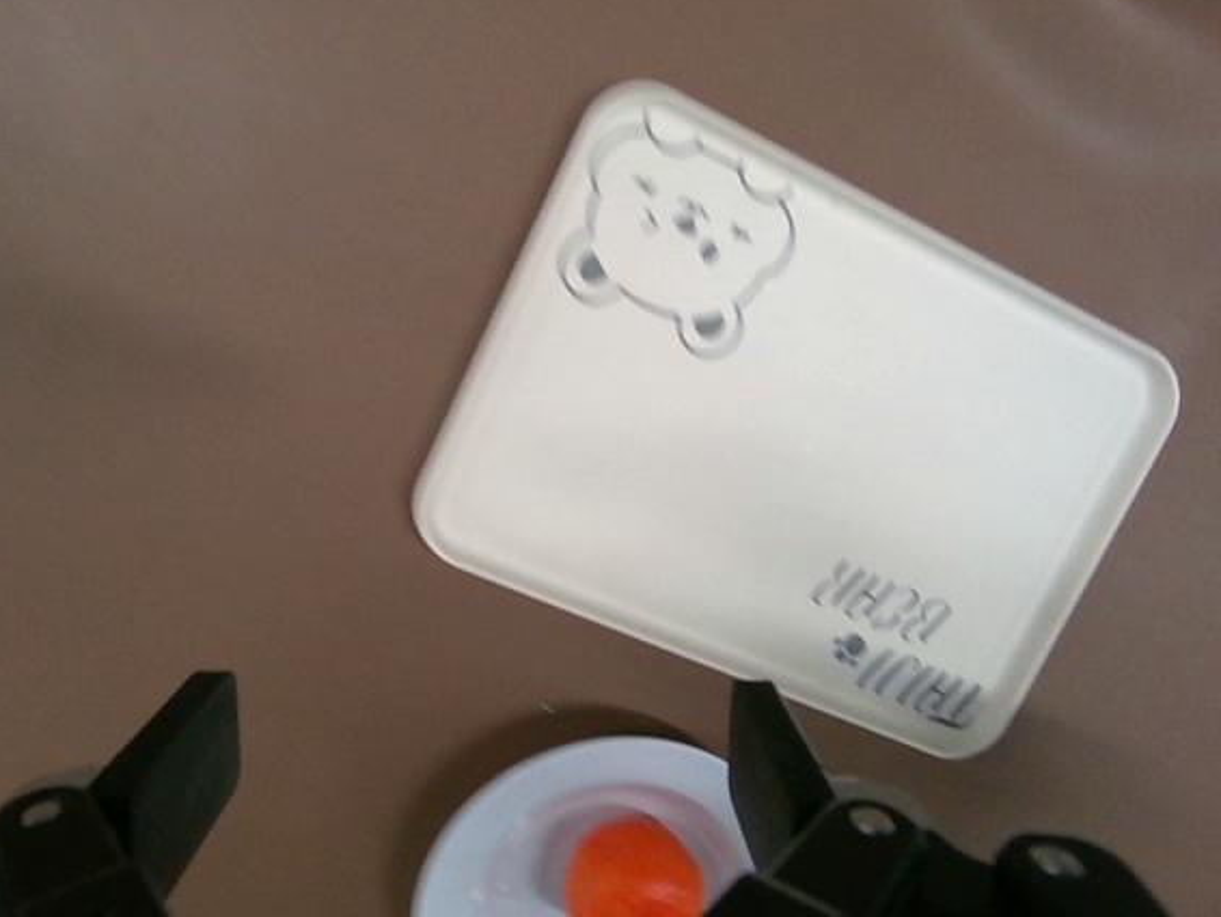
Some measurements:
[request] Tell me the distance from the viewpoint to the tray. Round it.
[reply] Around 46cm
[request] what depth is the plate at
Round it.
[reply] Around 46cm
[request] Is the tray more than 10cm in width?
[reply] Yes
